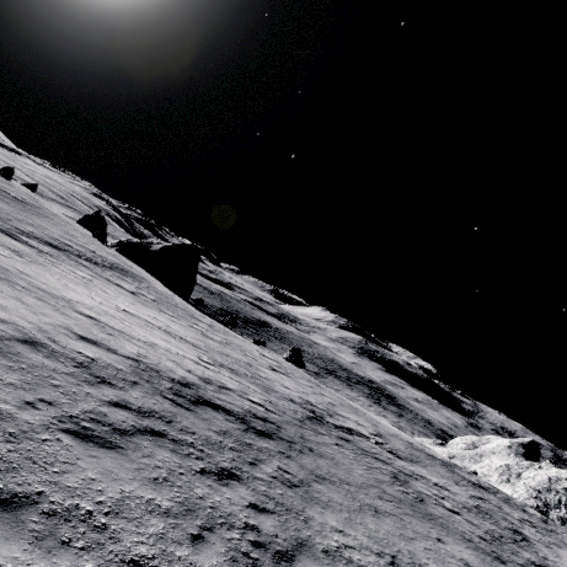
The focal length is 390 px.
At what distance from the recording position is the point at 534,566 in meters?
16.0

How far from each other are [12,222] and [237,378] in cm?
1867

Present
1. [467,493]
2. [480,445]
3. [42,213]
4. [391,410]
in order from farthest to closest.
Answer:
[391,410], [480,445], [42,213], [467,493]

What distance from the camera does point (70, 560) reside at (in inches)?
186

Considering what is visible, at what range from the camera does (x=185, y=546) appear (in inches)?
241

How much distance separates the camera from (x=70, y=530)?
513cm

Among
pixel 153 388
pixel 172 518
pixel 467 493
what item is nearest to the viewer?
pixel 172 518

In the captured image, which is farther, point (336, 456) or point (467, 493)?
point (467, 493)

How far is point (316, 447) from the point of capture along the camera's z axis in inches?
597

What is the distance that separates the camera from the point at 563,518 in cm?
3110

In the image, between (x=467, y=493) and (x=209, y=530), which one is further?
(x=467, y=493)

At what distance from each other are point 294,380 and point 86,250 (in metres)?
19.1

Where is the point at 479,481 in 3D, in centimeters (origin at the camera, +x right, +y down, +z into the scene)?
(1319, 1361, 2769)

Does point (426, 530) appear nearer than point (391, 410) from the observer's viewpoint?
Yes

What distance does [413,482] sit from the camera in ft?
59.0

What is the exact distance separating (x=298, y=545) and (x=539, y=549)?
676 inches

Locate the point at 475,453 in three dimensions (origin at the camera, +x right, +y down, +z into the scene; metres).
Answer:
(20.24, 18.28, 43.37)

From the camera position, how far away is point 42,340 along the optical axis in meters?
10.3

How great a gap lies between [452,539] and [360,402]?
184ft

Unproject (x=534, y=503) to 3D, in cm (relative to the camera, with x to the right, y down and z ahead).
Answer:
(1978, 1764, 3262)

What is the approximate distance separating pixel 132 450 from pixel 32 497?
260cm

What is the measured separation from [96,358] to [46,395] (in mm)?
3408

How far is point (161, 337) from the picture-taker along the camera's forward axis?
1777 centimetres
